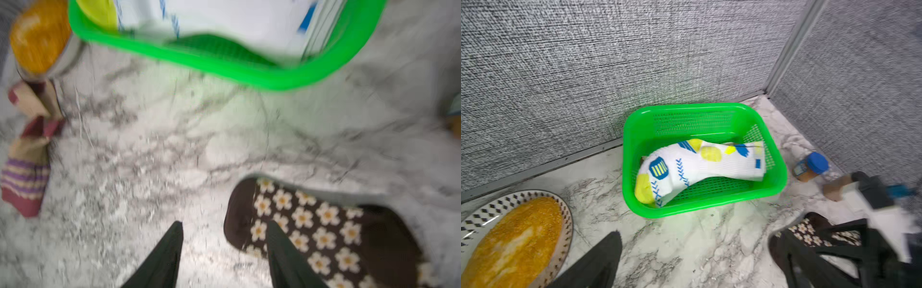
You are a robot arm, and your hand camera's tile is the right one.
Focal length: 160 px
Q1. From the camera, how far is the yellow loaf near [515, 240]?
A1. 0.269 m

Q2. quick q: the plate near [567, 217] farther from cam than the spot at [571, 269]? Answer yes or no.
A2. yes

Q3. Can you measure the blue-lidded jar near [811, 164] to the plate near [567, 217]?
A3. 0.593 m

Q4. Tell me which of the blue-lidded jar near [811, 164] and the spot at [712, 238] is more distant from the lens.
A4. the blue-lidded jar near [811, 164]

